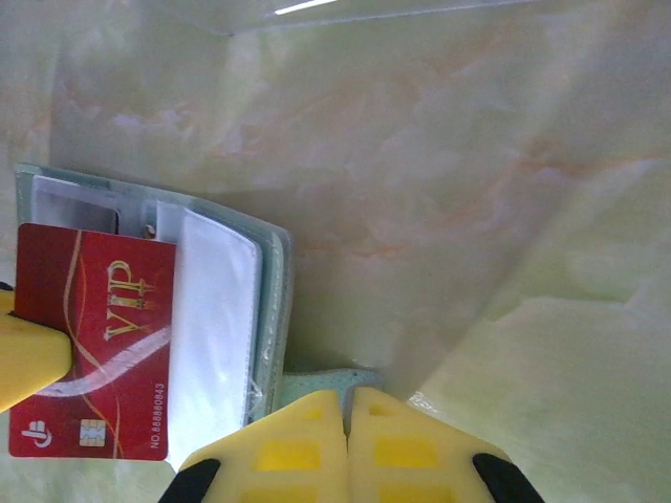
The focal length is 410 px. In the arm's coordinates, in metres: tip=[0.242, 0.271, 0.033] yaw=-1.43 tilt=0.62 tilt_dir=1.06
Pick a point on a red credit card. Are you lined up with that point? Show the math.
Red credit card: pixel (99, 287)
Going straight down, the gripper lands at: (384, 379)
Offset right in the picture ≈ -0.092 m
Offset up in the picture ≈ 0.024 m
Picture right, in the arm's axes = (cos(yaw), sin(yaw)) = (cos(-1.43), sin(-1.43)) = (0.140, -0.990)
Picture up, in the arm's axes = (-sin(yaw), cos(yaw)) = (0.990, 0.140)
Move = offset right × picture right + offset up × picture up = -0.092 × (0.140, -0.990) + 0.024 × (0.990, 0.140) = (0.011, 0.094) m
Target = tip + move = (0.242, 0.271) + (0.011, 0.094) = (0.253, 0.365) m
Distance to move = √(0.011² + 0.094²) = 0.095 m
Lined up (within 0.02 m)? 0.095 ≥ 0.02, so no
